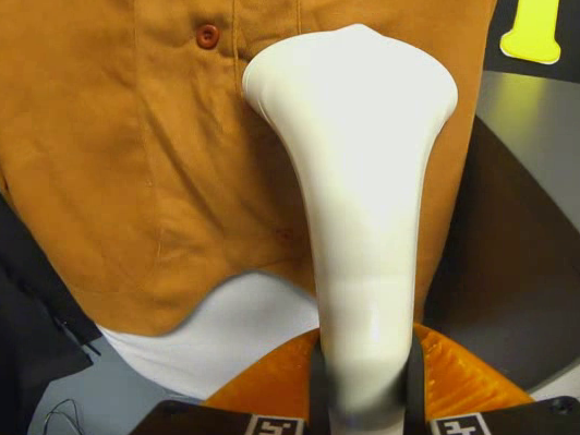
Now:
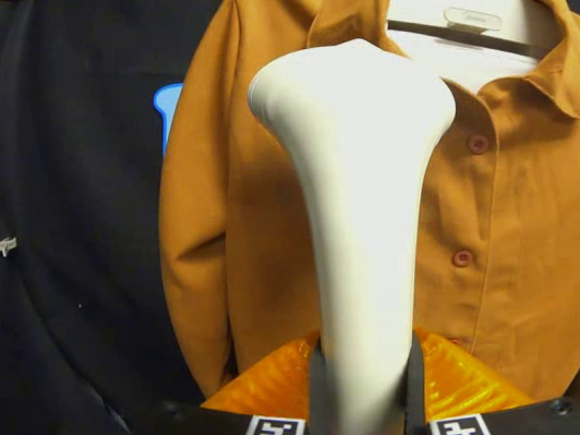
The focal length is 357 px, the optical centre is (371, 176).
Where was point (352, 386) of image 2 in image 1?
moved
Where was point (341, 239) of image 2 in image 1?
moved
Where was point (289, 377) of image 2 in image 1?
on the gripper
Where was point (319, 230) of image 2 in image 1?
moved
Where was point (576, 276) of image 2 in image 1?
out of view
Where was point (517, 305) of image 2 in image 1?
out of view
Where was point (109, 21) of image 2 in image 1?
out of view
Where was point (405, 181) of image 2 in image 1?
moved
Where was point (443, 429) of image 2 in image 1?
on the gripper
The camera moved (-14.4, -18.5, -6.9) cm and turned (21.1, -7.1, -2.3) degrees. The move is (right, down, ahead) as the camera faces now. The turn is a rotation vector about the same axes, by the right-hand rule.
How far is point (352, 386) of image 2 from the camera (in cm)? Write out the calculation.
Match in image 1: it moved, so can't triangulate
Depth by eye ~ 10.3 cm
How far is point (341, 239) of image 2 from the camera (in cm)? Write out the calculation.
Match in image 1: it moved, so can't triangulate
Depth by eye ~ 11.2 cm
